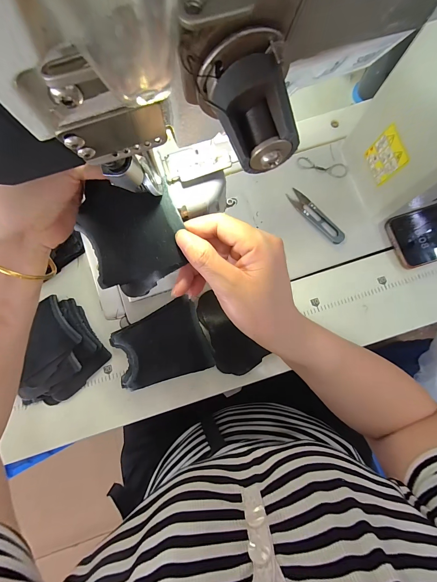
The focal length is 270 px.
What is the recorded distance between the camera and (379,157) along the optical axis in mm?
335

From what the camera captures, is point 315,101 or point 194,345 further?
point 315,101

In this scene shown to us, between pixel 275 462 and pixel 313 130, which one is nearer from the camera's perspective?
pixel 275 462

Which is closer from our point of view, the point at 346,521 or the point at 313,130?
the point at 346,521

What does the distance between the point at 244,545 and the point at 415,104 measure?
1.344 ft

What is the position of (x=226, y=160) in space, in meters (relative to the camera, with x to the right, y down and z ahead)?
(0.006, -0.100, 0.207)

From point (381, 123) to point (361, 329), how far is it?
0.840 ft

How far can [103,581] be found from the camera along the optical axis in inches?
7.32

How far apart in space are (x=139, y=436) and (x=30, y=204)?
44.2 cm

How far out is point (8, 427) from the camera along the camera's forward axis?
0.342m

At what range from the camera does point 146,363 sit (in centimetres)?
35.1

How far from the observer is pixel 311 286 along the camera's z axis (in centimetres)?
38.2

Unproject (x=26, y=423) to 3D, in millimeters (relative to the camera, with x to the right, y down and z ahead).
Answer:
(-246, 170, 348)

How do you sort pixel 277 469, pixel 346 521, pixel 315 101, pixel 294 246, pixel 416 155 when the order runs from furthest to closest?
pixel 315 101
pixel 294 246
pixel 416 155
pixel 277 469
pixel 346 521

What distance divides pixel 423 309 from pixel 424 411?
14.5cm

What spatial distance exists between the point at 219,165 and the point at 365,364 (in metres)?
0.223

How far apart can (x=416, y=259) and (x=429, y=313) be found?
0.248 ft

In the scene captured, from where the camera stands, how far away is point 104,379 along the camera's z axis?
365mm

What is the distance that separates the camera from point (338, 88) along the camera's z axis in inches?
18.44

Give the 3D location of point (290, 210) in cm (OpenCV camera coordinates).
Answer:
(10.4, -11.8, 39.4)

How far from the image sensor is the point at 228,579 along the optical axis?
0.566 feet

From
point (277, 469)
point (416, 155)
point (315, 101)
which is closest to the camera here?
point (277, 469)

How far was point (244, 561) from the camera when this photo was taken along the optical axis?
180 millimetres
